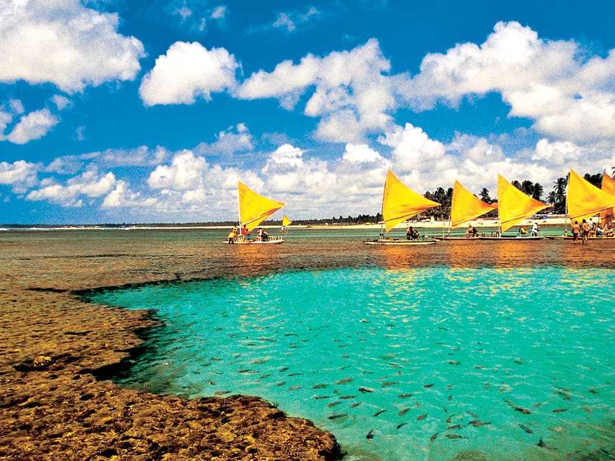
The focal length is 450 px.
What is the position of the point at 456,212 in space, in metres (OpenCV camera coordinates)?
(24.22, -2.89, 73.76)

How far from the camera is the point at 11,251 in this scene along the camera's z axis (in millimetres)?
59586

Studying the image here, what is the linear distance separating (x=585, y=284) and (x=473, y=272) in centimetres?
763

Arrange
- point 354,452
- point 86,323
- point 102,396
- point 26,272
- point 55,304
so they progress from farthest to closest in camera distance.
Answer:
point 26,272
point 55,304
point 86,323
point 102,396
point 354,452

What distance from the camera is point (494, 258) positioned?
40874 millimetres

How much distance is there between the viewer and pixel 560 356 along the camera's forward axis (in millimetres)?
11575

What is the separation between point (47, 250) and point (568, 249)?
64.6 m

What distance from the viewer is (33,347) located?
38.7 feet

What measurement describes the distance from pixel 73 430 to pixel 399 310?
13.1m

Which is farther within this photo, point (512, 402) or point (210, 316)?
point (210, 316)

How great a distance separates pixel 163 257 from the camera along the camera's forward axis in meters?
49.3

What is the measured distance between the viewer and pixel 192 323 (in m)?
16.2

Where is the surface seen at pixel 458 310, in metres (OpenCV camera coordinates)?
(5.90, 3.11, 17.81)

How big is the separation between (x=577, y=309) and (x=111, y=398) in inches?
650

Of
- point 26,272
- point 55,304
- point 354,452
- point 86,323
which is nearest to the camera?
point 354,452

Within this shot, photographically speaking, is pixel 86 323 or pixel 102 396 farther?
pixel 86 323

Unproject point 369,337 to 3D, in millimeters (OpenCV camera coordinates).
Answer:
(1846, 3229, 13682)

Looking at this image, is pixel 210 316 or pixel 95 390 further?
pixel 210 316

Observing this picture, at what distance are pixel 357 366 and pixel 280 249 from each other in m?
50.9

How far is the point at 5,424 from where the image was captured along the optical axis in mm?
7044

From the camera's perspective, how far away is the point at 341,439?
7.09m

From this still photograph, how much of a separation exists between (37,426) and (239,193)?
58.7 metres

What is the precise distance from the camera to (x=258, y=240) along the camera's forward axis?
71127mm
